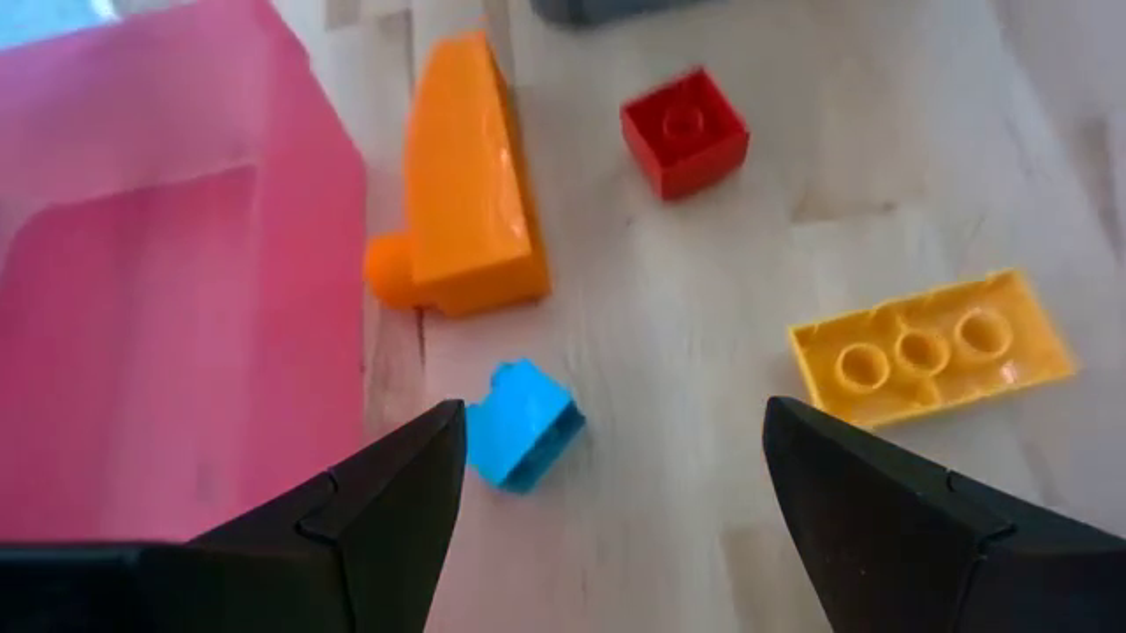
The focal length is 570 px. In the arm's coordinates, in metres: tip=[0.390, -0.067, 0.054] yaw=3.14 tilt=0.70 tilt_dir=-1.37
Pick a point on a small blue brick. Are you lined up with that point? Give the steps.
Small blue brick: pixel (523, 422)
Going straight down, the gripper lands at: (640, 459)
Error right in the image ≈ -0.029 m
Error up in the image ≈ 0.007 m
Image right, in the arm's axes = (cos(yaw), sin(yaw)) = (cos(3.14), sin(3.14)) = (-1.000, 0.002)
Image up, in the arm's axes = (-sin(yaw), cos(yaw)) = (-0.002, -1.000)
Move = error right × image right + error up × image up = -0.029 × (-1.000, 0.002) + 0.007 × (-0.002, -1.000) = (0.029, -0.007) m
Target = tip + move = (0.390, -0.067) + (0.029, -0.007) = (0.419, -0.074) m
Distance to move = √(0.029² + (-0.007)²) = 0.030 m
Lined up (within 0.02 m)? 0.030 ≥ 0.02, so no
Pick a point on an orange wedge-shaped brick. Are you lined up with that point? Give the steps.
Orange wedge-shaped brick: pixel (467, 183)
Going straight down, the gripper lands at: (640, 459)
Error right in the image ≈ -0.049 m
Error up in the image ≈ 0.084 m
Image right, in the arm's axes = (cos(yaw), sin(yaw)) = (cos(3.14), sin(3.14)) = (-1.000, 0.002)
Image up, in the arm's axes = (-sin(yaw), cos(yaw)) = (-0.002, -1.000)
Move = error right × image right + error up × image up = -0.049 × (-1.000, 0.002) + 0.084 × (-0.002, -1.000) = (0.049, -0.084) m
Target = tip + move = (0.390, -0.067) + (0.049, -0.084) = (0.439, -0.151) m
Distance to move = √(0.049² + (-0.084)²) = 0.097 m
Lined up (within 0.02 m)? 0.097 ≥ 0.02, so no
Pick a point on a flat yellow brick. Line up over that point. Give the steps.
Flat yellow brick: pixel (931, 345)
Going straight down, the gripper lands at: (640, 459)
Error right in the image ≈ 0.081 m
Error up in the image ≈ 0.026 m
Image right, in the arm's axes = (cos(yaw), sin(yaw)) = (cos(3.14), sin(3.14)) = (-1.000, 0.002)
Image up, in the arm's axes = (-sin(yaw), cos(yaw)) = (-0.002, -1.000)
Move = error right × image right + error up × image up = 0.081 × (-1.000, 0.002) + 0.026 × (-0.002, -1.000) = (-0.081, -0.026) m
Target = tip + move = (0.390, -0.067) + (-0.081, -0.026) = (0.309, -0.093) m
Distance to move = √((-0.081)² + (-0.026)²) = 0.085 m
Lined up before moving (within 0.02 m)? 0.085 ≥ 0.02, so no
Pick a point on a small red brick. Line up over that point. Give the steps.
Small red brick: pixel (685, 130)
Going straight down, the gripper lands at: (640, 459)
Error right in the image ≈ 0.021 m
Error up in the image ≈ 0.103 m
Image right, in the arm's axes = (cos(yaw), sin(yaw)) = (cos(3.14), sin(3.14)) = (-1.000, 0.002)
Image up, in the arm's axes = (-sin(yaw), cos(yaw)) = (-0.002, -1.000)
Move = error right × image right + error up × image up = 0.021 × (-1.000, 0.002) + 0.103 × (-0.002, -1.000) = (-0.021, -0.103) m
Target = tip + move = (0.390, -0.067) + (-0.021, -0.103) = (0.369, -0.170) m
Distance to move = √((-0.021)² + (-0.103)²) = 0.105 m
Lined up before moving (within 0.02 m)? 0.105 ≥ 0.02, so no
